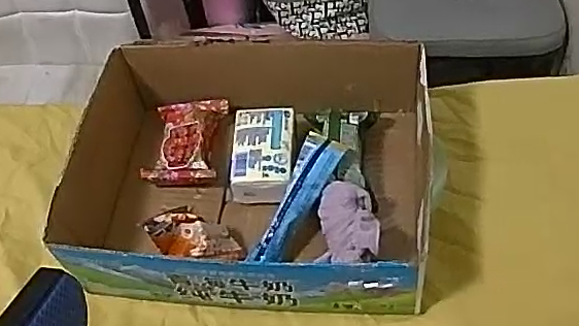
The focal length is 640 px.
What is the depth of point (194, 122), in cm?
77.2
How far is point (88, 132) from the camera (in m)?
0.67
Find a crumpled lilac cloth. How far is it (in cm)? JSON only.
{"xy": [349, 221], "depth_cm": 64.7}
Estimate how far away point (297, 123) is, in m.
0.79
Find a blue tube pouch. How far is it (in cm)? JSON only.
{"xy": [298, 200], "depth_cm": 69.5}
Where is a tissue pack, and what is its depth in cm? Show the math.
Location: (262, 157)
Opposite edges: (260, 203), (263, 108)
Size in pixels = √((263 − 260)² + (203 − 108)²) = 95 px
Physical size ≈ 11.4 cm
Depth = focal length × physical size ÷ size in pixels = 640 × 11.4 ÷ 95 = 76.8 cm
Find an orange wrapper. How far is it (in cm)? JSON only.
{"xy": [188, 236], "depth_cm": 68.1}
